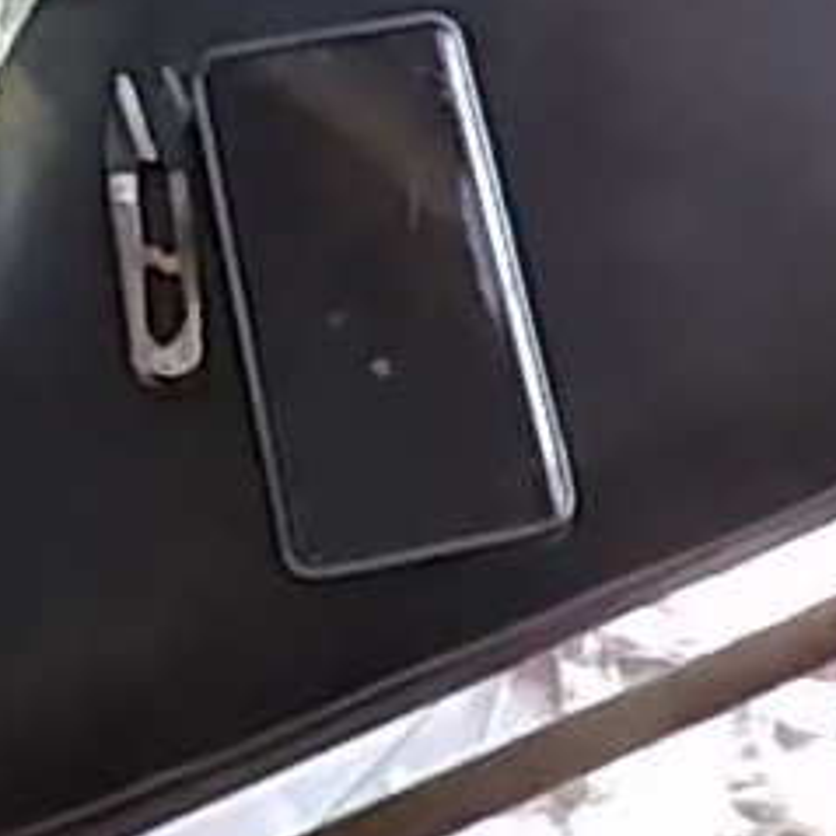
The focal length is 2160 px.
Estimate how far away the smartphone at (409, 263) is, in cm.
58.9
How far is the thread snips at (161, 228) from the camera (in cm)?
60.5
